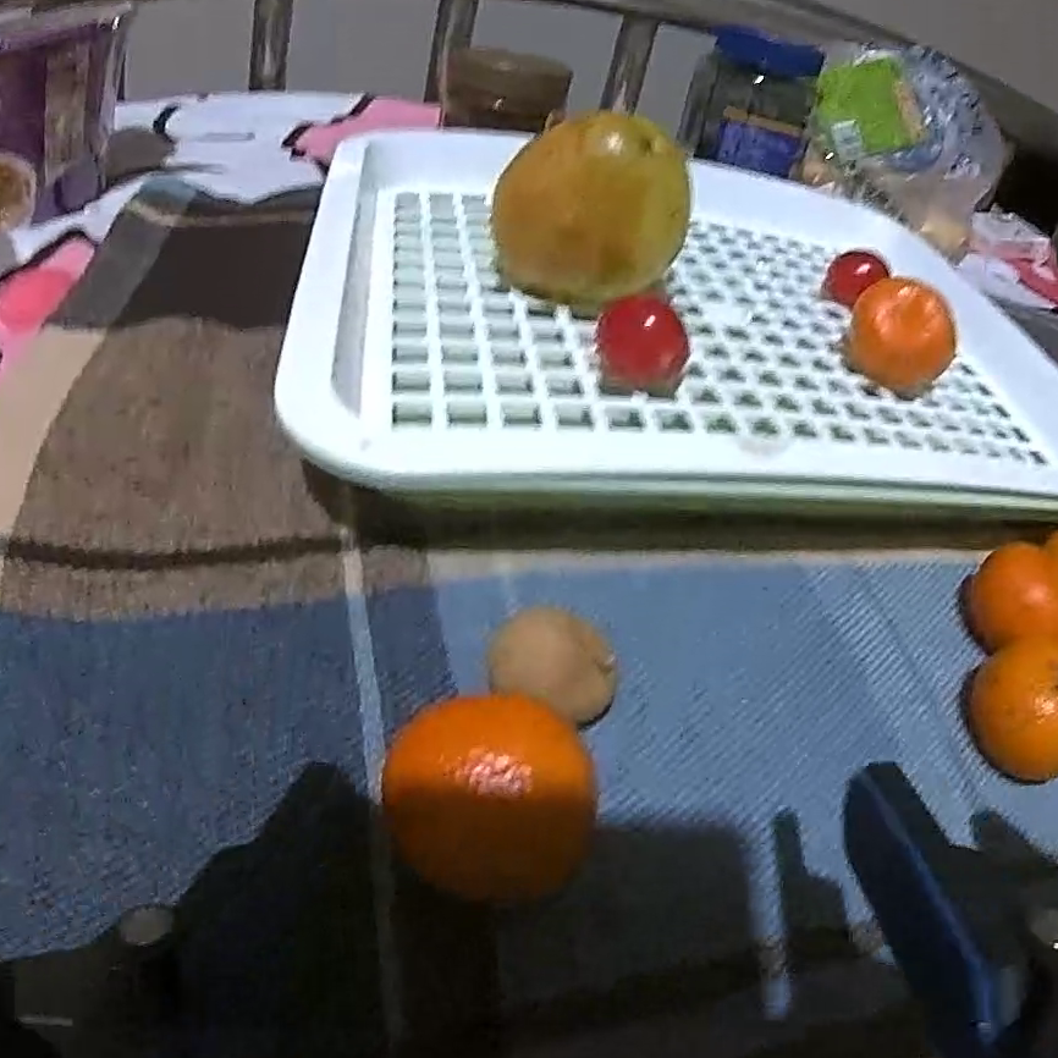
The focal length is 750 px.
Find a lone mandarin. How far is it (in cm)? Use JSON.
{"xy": [489, 794], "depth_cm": 11.2}
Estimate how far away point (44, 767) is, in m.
0.118
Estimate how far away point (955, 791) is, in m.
0.169
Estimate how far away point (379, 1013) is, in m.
0.110
